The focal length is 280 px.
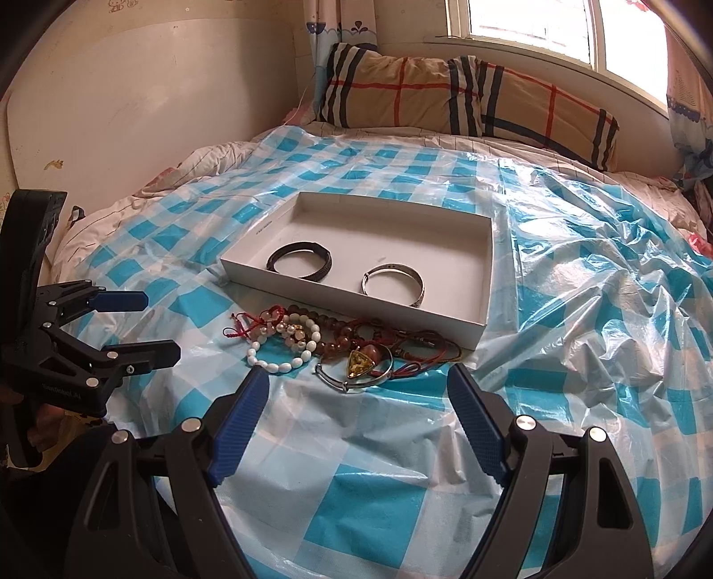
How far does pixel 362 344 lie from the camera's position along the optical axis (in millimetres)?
226

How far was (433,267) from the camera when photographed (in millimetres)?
303

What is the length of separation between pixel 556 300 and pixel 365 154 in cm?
65.4

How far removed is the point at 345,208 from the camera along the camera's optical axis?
0.39 meters

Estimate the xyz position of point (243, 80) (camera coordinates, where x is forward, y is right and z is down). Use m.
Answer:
(0.803, -0.482, -0.918)

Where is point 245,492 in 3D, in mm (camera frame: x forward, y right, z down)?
(112, -61, 105)

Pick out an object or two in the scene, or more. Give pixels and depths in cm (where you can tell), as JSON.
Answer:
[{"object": "silver bangle", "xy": [392, 283]}, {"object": "white bead bracelet", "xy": [279, 356]}, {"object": "white shallow box", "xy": [356, 298], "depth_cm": 23.8}, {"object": "yellow pendant", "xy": [358, 361], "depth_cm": 19.6}, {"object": "dark braided bracelet", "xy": [299, 266]}, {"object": "window", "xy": [556, 31]}]

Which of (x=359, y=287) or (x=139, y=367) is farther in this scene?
(x=359, y=287)

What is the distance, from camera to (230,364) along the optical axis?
0.20m

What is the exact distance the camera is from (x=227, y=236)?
38.9 cm

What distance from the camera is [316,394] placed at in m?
0.18

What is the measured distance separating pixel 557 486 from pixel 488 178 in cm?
58.2

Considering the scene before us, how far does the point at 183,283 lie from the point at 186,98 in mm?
874

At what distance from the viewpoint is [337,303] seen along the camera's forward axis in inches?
9.93

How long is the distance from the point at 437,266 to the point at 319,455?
0.772 ft

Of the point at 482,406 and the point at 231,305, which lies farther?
the point at 231,305

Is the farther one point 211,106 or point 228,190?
point 211,106

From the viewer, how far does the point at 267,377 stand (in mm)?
114
